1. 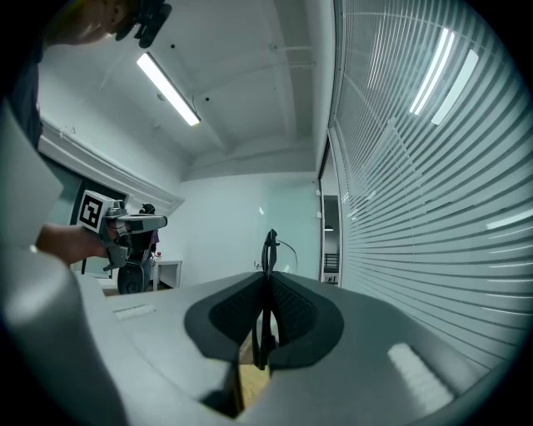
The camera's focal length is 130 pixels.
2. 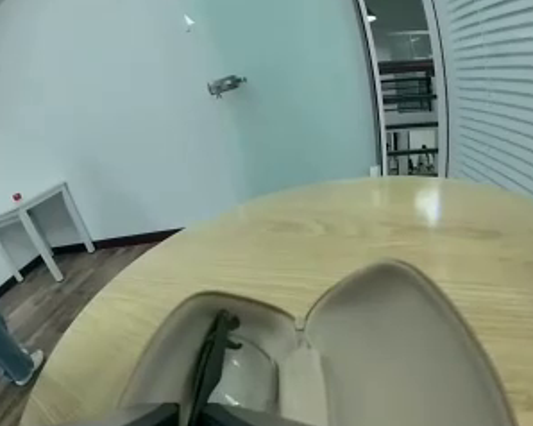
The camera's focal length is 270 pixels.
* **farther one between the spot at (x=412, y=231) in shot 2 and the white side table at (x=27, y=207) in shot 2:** white side table at (x=27, y=207) in shot 2
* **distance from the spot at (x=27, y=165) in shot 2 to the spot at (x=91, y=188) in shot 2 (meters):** 0.82
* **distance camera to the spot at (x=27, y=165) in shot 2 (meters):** 1.95
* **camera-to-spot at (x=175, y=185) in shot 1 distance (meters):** 2.57
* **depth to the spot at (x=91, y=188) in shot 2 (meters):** 1.98
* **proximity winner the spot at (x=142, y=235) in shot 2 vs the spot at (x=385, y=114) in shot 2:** spot at (x=385, y=114) in shot 2
